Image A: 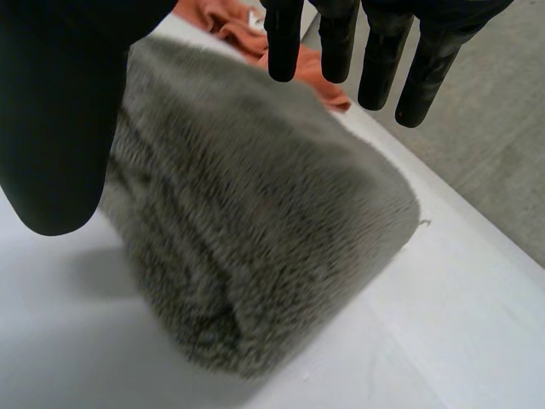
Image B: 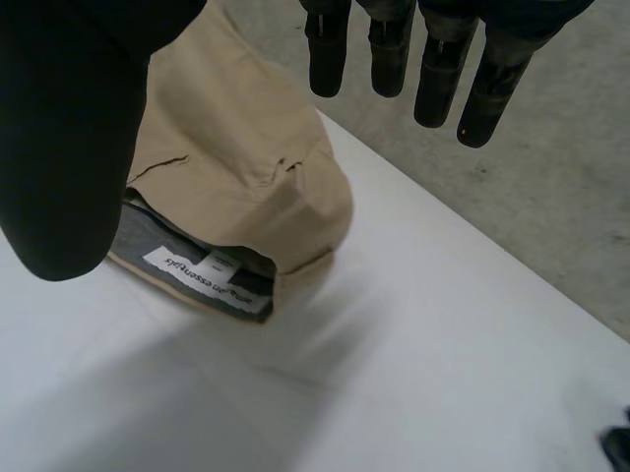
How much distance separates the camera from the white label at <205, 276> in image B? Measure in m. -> Somewhere near 0.233 m.
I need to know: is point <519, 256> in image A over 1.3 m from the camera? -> nope
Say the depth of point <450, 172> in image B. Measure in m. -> Looks like 0.631 m.
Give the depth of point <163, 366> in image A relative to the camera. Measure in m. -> Roughly 0.112 m.
